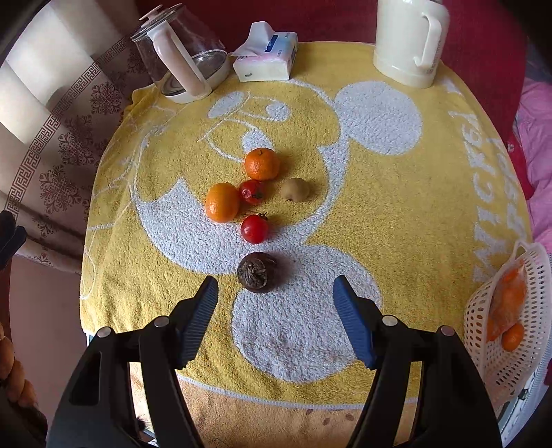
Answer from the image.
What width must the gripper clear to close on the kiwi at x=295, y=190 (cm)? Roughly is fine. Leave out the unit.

3

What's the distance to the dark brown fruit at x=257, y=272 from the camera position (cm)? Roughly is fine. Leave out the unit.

19

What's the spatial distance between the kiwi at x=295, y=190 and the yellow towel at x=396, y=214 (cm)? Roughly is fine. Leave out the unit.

11

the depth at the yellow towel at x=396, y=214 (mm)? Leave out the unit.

204

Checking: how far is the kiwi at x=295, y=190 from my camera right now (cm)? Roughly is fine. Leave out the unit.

21

